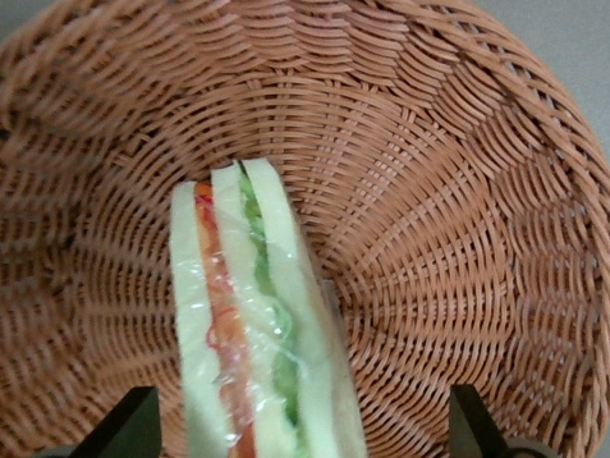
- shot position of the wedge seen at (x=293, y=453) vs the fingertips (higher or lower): lower
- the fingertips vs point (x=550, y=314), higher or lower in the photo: lower
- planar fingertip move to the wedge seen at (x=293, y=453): 0 inches to the left, 1 inch down
